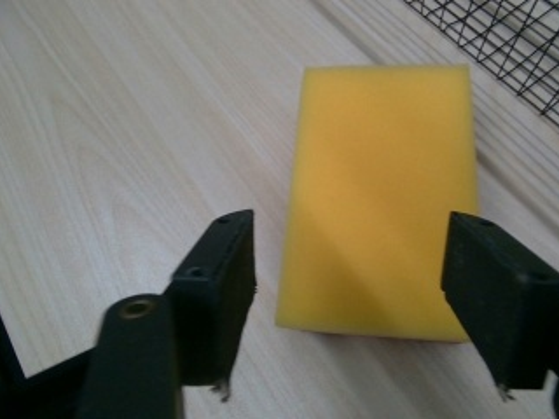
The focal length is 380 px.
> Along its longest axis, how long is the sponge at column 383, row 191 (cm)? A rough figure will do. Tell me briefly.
I'd say 10 centimetres.
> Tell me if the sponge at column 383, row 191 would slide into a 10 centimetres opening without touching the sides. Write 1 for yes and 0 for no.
1
